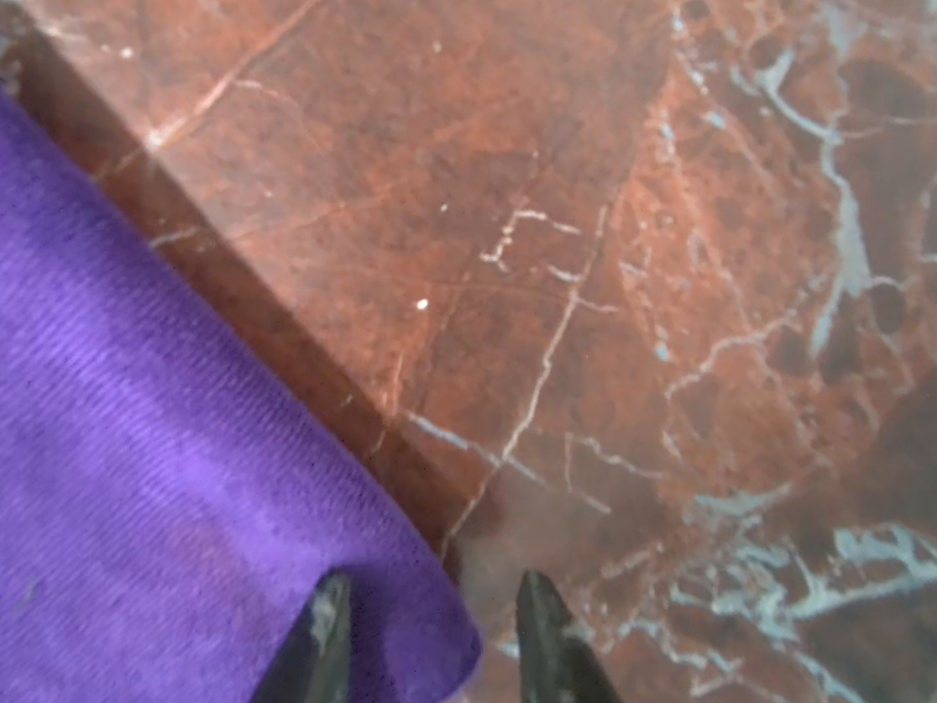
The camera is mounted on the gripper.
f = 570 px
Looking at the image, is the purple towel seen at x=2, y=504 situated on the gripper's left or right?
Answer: left
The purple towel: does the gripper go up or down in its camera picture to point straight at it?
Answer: up
